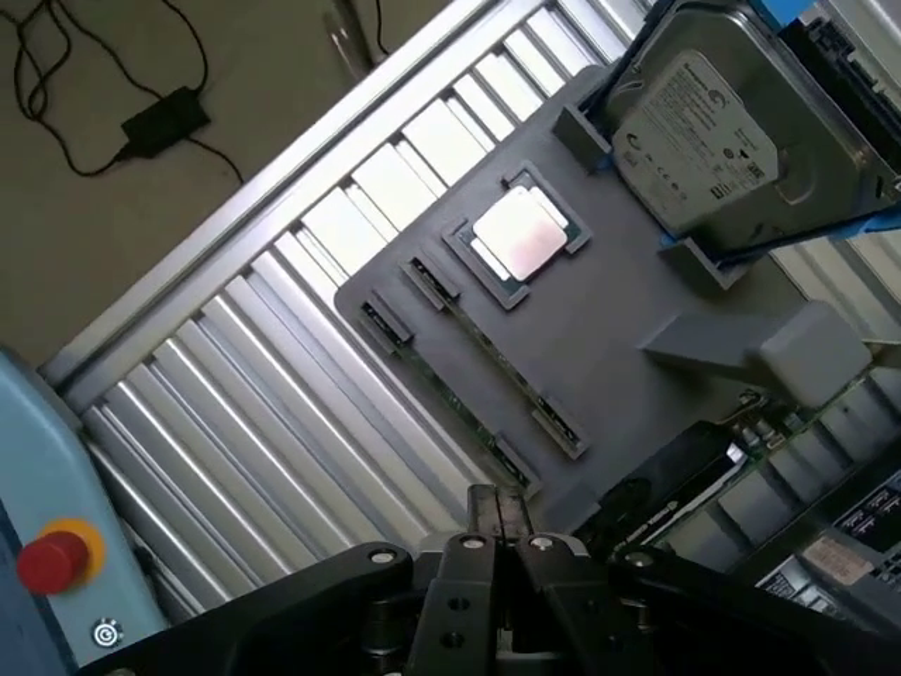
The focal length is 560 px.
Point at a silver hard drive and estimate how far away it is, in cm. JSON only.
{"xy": [703, 134], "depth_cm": 22.6}
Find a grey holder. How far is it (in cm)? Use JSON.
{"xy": [618, 297], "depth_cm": 32.0}
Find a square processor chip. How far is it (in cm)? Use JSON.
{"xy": [525, 234], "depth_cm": 30.6}
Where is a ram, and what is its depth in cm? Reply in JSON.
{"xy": [446, 390], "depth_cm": 32.2}
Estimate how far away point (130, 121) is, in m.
1.13
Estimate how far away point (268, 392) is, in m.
0.33
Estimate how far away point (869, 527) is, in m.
0.29
